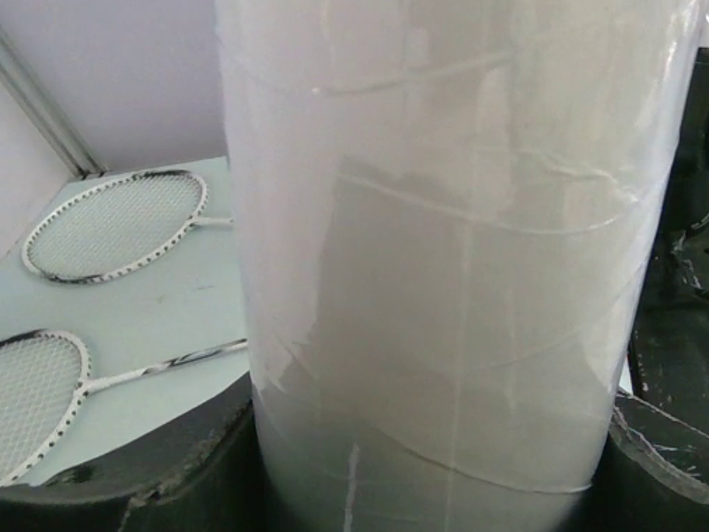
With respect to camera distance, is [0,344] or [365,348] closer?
[365,348]

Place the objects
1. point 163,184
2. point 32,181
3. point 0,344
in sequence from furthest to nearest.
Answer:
point 32,181 > point 163,184 > point 0,344

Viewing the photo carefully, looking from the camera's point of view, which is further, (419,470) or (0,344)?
(0,344)

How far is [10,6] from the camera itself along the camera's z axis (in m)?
0.814

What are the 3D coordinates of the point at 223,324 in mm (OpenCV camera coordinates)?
(-116, 54, 571)

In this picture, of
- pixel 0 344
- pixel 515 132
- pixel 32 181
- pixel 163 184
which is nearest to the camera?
pixel 515 132

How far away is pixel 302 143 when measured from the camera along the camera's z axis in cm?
6.4

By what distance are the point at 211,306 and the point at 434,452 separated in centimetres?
54.5

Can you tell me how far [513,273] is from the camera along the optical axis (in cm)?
6.3

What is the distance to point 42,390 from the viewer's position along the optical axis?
0.583 meters

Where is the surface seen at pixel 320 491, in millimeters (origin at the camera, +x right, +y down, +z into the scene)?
(-4, 30, 80)

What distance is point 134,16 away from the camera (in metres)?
0.787

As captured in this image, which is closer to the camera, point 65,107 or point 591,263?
point 591,263

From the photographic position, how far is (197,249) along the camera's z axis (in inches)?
26.67

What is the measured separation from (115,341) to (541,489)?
58.3 centimetres

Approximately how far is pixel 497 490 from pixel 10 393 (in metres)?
0.624

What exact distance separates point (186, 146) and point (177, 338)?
420 millimetres

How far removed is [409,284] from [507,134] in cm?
1.9

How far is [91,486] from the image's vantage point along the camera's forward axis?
0.067 m

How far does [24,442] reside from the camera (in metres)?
0.542

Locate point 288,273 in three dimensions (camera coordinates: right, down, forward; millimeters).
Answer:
(-7, 1, 71)

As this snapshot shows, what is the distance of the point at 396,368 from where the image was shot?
68 mm

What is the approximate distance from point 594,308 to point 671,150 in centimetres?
2.2
